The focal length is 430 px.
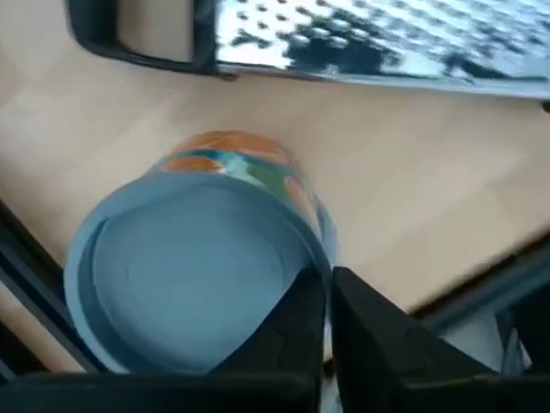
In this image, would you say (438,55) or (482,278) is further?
(482,278)

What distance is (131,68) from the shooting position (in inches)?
8.71

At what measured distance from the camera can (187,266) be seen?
116mm

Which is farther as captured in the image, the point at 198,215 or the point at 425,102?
the point at 425,102

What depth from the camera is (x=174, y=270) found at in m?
0.116

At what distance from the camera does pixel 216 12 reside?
166 millimetres

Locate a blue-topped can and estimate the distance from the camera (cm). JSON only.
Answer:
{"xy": [191, 278], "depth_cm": 11.6}

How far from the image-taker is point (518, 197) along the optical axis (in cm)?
25.4

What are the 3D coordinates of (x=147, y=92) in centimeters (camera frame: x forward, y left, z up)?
(22.5, 6.6, 5.9)

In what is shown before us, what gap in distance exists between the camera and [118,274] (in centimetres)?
11.6

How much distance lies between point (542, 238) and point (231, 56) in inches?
8.58

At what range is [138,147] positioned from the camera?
0.234m

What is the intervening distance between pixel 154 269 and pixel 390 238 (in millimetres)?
174

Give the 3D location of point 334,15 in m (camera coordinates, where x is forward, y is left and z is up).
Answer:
(0.166, -0.023, 0.073)

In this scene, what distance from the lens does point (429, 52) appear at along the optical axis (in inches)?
6.56

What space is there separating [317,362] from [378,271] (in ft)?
0.688

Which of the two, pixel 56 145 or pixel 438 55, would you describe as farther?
pixel 56 145

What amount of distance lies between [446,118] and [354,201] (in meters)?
0.068
